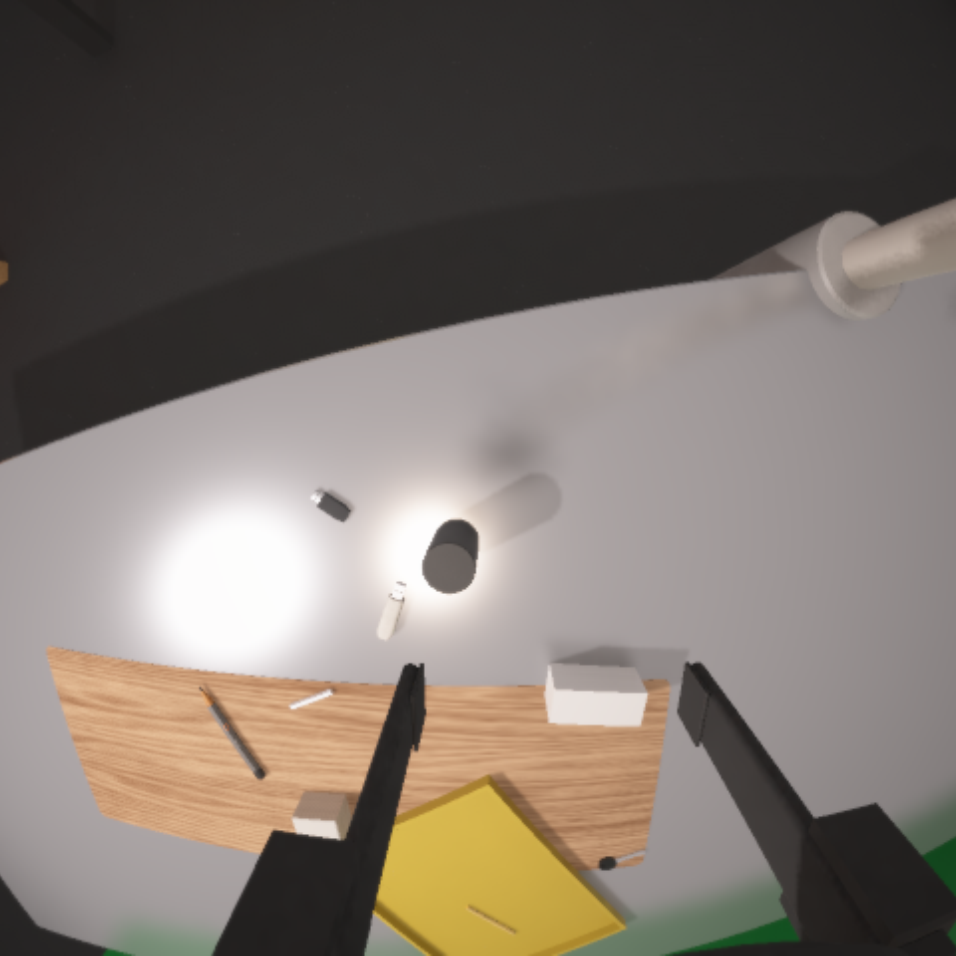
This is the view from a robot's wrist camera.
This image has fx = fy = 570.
lateral delta fingertips to the driver bit located at [311, 698]
No need to be exact. Tell me briefly. 17 centimeters left to line up with the driver bit located at [311, 698].
To get the tool pointing straight at the plug located at [331, 506], which way do I go and by how much? No need to be exact. Tell me briefly. 14 centimeters left and 0 centimeters up.
What side-to-side motion aligns the claw with the cube located at [323, 815]? No need to be exact. Tell me briefly. It comes to 17 centimeters left.
Specify the displacement of the fingertips to the pencil located at [234, 737], resolved along the gripper's left-right, up-down and forward-back axes. No need to be exact. Tell me briefly. You'd move 25 centimeters left, 21 centimeters down and 26 centimeters forward.
side-to-side offset of the plug located at [391, 612] from fingertips
No need to be exact. Tell me briefly. 10 centimeters left, more or less.
Compute the lateral displacement of the block located at [594, 696] from the center of the fingertips. No need to be exact. Tell me briefly. Estimate: 5 centimeters right.
Which direction along the image's vertical axis must the gripper shift to point at the cube located at [323, 815]? Tell me briefly. Nudge it down.
